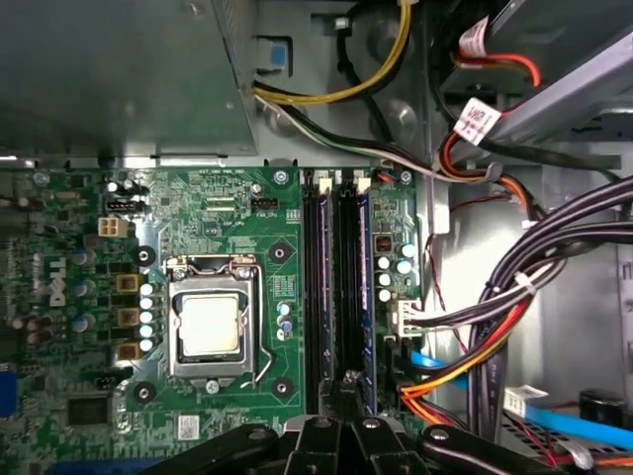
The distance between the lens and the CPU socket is 21.4 cm.
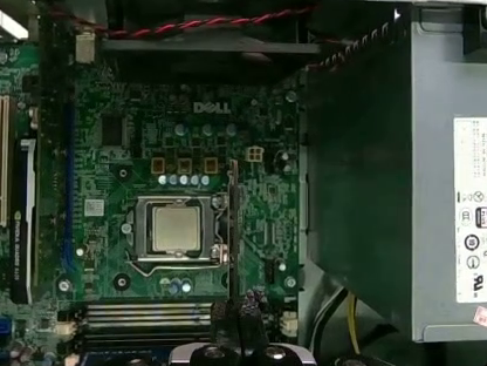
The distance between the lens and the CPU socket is 32.1 cm.
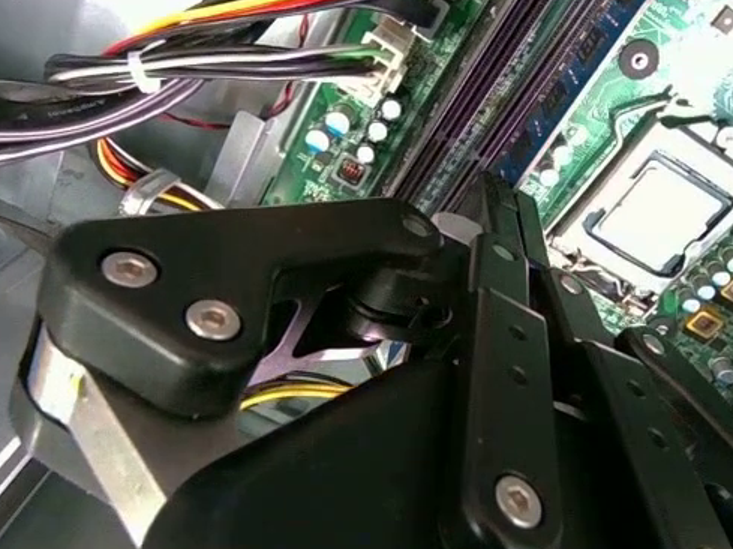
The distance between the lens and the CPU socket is 19.7 cm.
